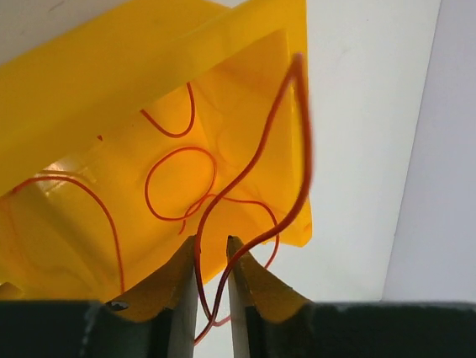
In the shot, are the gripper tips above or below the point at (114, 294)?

In the shot, the gripper tips are above the point at (114, 294).

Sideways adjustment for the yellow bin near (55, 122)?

From here, 3.4 cm to the left.

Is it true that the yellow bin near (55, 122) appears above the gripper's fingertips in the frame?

Yes.

